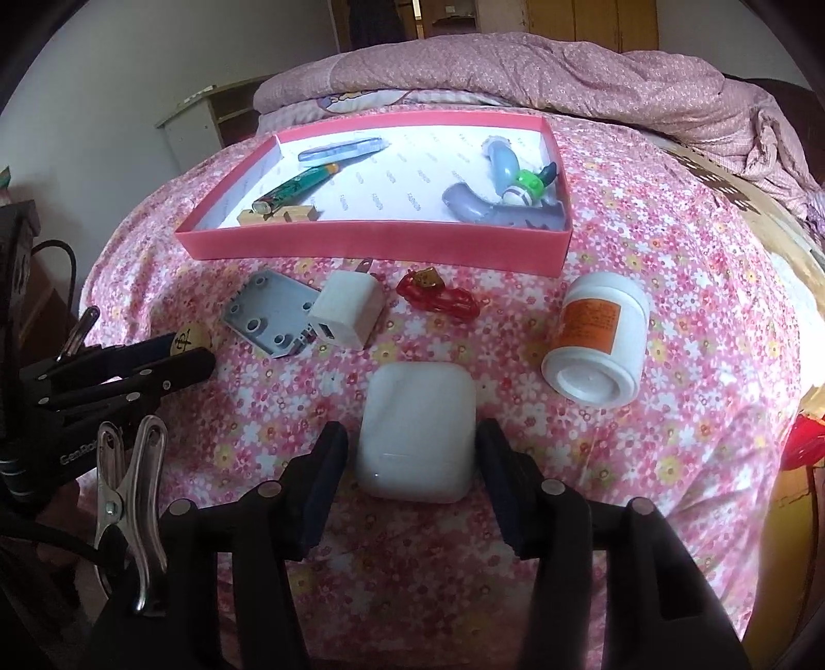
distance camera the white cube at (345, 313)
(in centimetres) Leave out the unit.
13.4
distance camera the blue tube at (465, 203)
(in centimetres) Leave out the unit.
17.0
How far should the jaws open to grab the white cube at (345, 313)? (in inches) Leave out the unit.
1.1
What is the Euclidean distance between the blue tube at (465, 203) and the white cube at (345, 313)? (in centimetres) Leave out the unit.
9.8
